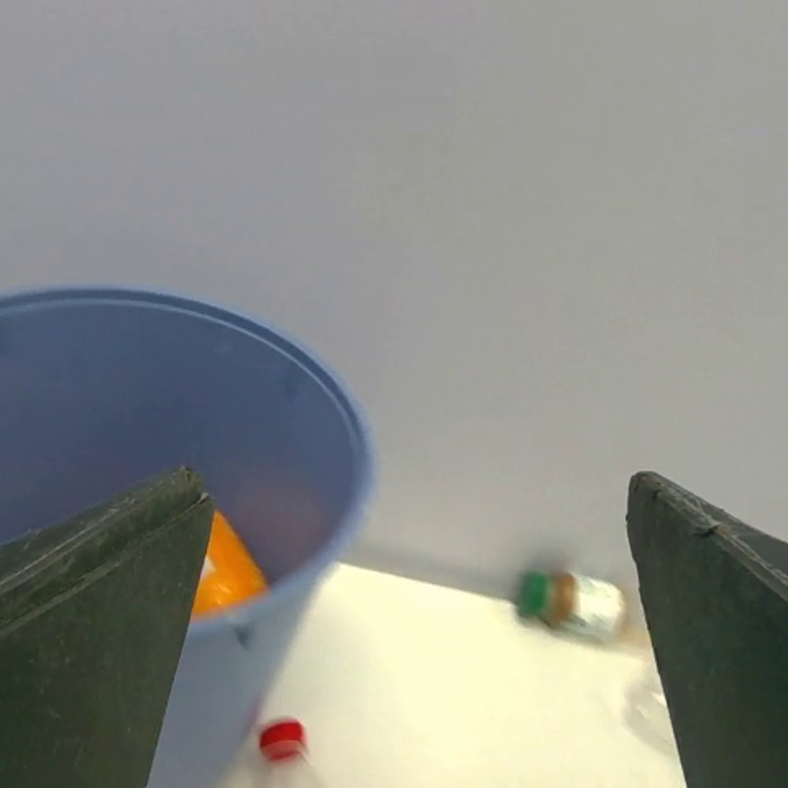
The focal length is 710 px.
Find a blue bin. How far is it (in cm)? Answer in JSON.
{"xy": [51, 393], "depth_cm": 43.0}
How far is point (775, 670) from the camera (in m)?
0.082
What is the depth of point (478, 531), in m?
0.654
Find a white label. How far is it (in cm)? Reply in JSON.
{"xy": [598, 611], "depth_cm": 66.0}
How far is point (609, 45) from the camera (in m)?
0.408
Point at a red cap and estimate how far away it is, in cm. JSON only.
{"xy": [284, 731], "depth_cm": 48.2}
